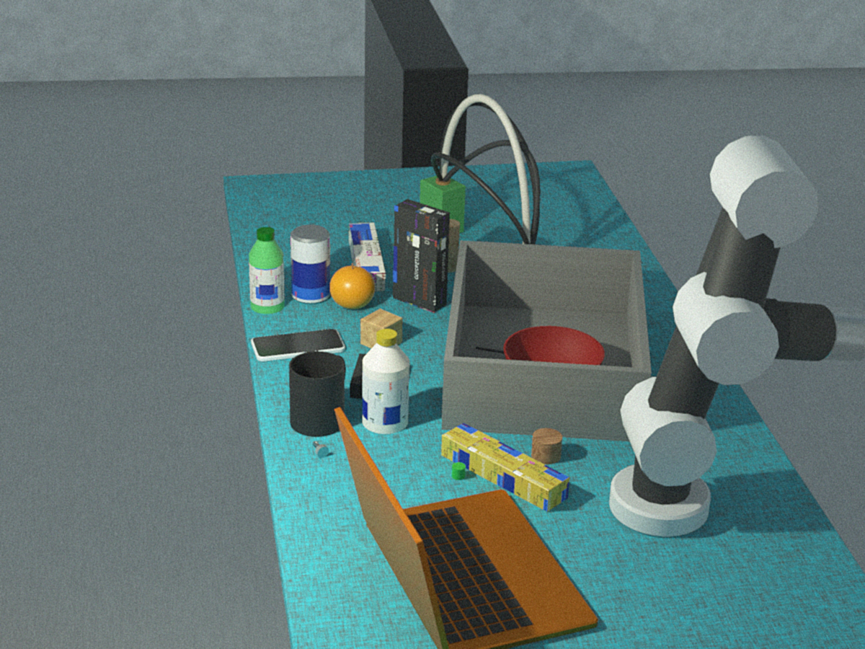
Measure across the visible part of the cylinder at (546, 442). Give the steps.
Actual size ≈ 5.1 cm
Opposite edges: (545, 464), (548, 428)
Size in pixels = √((548 − 545)² + (464 − 428)²) = 36 px
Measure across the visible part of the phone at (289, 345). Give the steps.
Actual size ≈ 14.3 cm
Opposite edges: (253, 349), (341, 340)
Size in pixels = √((341 − 253)² + (349 − 340)²) = 88 px
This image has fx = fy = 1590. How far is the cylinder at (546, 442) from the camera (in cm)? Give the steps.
Distance = focal length × actual size ÷ size in pixels = 1590 × 5.1 ÷ 36 = 225.2 cm
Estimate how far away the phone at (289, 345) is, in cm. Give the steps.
Distance = focal length × actual size ÷ size in pixels = 1590 × 14.3 ÷ 88 = 258.4 cm
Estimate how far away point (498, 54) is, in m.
5.87
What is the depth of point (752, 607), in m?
2.02
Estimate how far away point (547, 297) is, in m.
2.68
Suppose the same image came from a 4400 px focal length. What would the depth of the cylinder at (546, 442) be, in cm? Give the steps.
Distance = focal length × actual size ÷ size in pixels = 4400 × 5.1 ÷ 36 = 623.3 cm
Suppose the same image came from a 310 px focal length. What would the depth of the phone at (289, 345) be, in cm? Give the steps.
Distance = focal length × actual size ÷ size in pixels = 310 × 14.3 ÷ 88 = 50.4 cm
